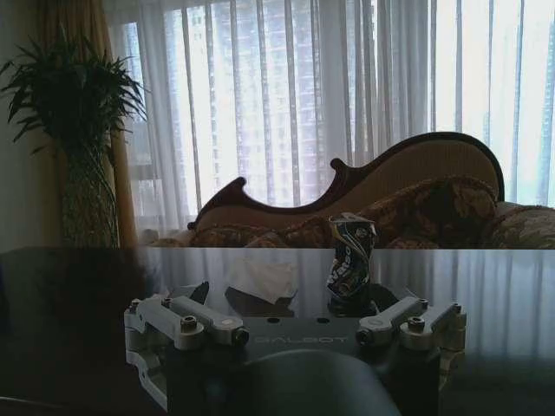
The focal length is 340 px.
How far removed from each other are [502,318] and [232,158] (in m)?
2.283

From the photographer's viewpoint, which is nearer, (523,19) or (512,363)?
(512,363)

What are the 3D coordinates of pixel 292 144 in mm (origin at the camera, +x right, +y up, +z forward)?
(131, 468, 2406)

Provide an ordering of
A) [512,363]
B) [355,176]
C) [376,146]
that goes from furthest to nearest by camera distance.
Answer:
1. [376,146]
2. [355,176]
3. [512,363]

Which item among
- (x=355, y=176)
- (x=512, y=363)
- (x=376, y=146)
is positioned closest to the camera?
(x=512, y=363)

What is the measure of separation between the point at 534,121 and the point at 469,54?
0.576m

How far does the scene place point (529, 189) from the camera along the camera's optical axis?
6.990ft

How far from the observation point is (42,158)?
2.570 m

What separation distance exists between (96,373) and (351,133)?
7.317 ft

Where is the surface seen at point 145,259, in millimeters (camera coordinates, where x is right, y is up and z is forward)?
(-243, -93, 639)

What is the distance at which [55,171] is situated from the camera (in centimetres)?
268.0

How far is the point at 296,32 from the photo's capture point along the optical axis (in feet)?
7.539

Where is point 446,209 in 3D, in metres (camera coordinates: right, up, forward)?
(0.731, 0.005, 1.439)

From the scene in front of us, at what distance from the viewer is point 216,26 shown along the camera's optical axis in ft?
7.894

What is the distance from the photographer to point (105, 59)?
8.144ft

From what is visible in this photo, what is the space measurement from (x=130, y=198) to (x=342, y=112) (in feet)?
5.725

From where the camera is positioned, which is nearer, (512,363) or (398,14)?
(512,363)

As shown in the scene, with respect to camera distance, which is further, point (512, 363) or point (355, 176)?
point (355, 176)

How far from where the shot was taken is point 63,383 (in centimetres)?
28.7

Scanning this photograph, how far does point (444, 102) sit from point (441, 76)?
16.5 cm

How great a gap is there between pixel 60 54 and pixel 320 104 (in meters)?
1.558

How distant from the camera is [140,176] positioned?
2.704m

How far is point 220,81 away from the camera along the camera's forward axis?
2.454 metres
